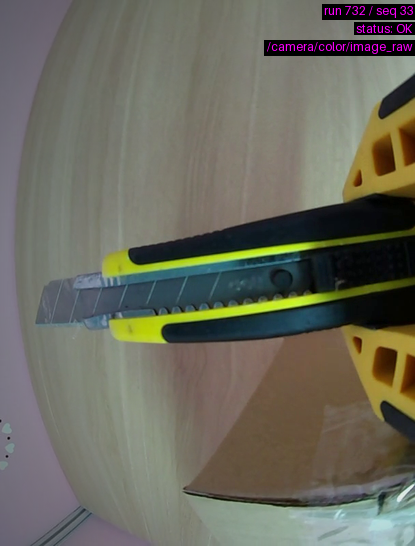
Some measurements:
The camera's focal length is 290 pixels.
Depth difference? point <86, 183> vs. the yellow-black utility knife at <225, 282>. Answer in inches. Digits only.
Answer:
7.7
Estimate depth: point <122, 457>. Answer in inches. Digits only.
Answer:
12.6
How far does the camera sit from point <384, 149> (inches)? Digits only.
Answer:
2.6
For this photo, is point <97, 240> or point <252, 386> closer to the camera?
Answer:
point <252, 386>
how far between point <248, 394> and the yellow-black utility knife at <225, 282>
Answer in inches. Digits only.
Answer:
7.9
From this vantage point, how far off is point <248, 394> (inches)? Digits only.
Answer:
9.5
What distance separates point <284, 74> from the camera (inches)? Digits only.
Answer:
7.7
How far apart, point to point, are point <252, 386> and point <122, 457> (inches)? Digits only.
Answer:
9.8
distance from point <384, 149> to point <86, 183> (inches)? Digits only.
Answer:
11.2
